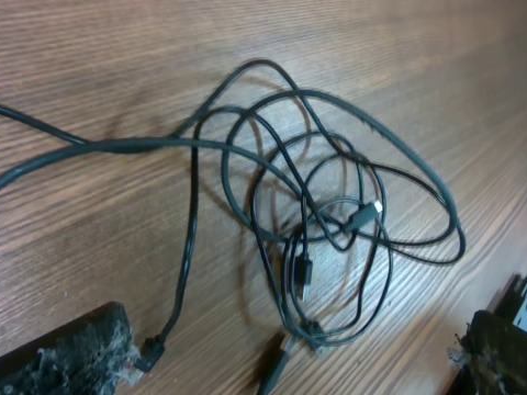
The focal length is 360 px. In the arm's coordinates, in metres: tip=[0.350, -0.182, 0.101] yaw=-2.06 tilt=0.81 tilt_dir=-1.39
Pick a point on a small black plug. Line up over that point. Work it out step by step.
Small black plug: pixel (153, 347)
Going straight down, the gripper lands at: (158, 262)
Gap right in the image ~ -0.002 m
Gap up in the image ~ -0.043 m
Image right, in the arm's axes = (cos(yaw), sin(yaw)) = (cos(-2.06), sin(-2.06)) = (-0.470, -0.883)
Image up, in the arm's axes = (-sin(yaw), cos(yaw)) = (0.883, -0.470)
Move = gap right * image right + gap up * image up = -0.002 * (-0.470, -0.883) + (-0.043) * (0.883, -0.470) = (-0.037, 0.022) m
Goal = tip + move = (0.350, -0.182) + (-0.037, 0.022) = (0.313, -0.160) m
Distance to move = sqrt((-0.037)**2 + 0.022**2) = 0.043 m
Lined up already (within 0.02 m)? 0.043 >= 0.02, so no
